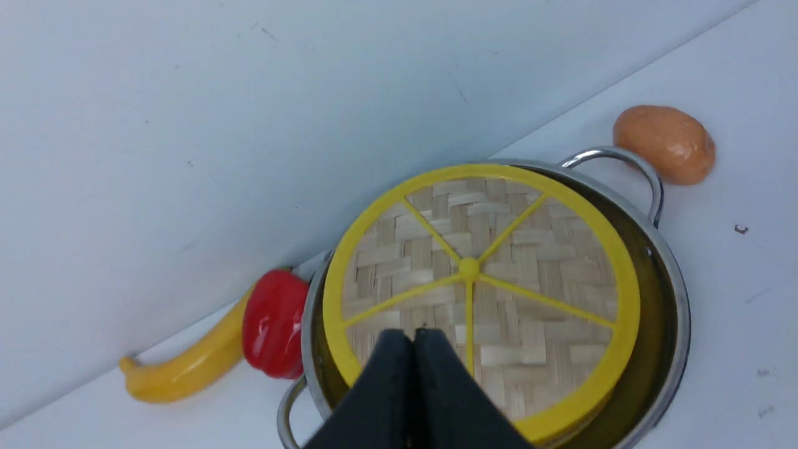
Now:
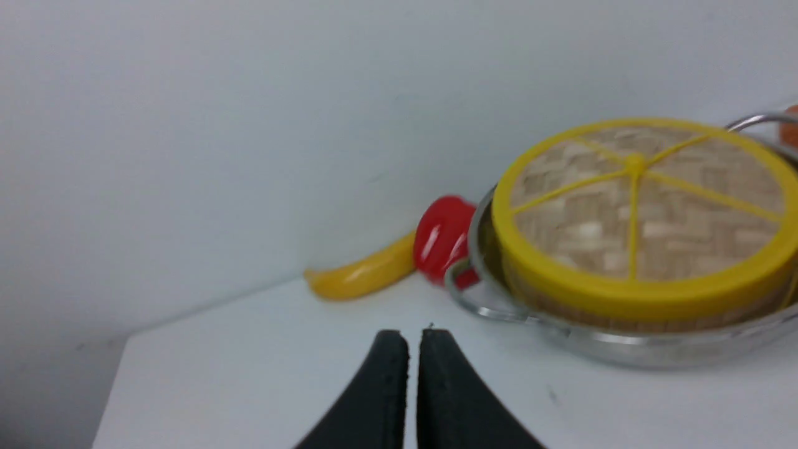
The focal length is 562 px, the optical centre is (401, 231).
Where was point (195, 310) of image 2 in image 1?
out of view
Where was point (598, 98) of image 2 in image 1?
[421, 106]
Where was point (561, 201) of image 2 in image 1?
[396, 312]
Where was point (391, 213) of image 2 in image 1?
[212, 270]
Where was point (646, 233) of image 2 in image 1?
[483, 360]
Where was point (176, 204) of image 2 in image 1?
out of view
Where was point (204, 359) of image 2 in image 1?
out of view
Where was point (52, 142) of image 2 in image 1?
out of view
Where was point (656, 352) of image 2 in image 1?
out of view
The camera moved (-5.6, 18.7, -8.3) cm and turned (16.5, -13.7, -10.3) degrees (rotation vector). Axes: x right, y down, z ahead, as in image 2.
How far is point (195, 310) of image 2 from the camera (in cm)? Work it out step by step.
Same point in image 1: out of view, so can't triangulate
Depth by eye ≈ 61.8 cm
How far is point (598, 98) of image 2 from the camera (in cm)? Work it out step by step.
Same point in image 1: (421, 106)
Lens distortion: small
Without the rotation = (421, 106) rotated by (-16.5, 13.7, 10.3) degrees = (566, 286)
Disparity in y = 286 − 98 = 188 px
Pixels from centre = 286 − 231 = 55 px
Depth = (focal length × move down − pixels from centre × move ahead) / disparity = (562 × 18.7 − 55 × (-8.3)) / 188 = (10509.4 − (-456.5)) / 188 = 10965.9 / 188 = 58.3 cm
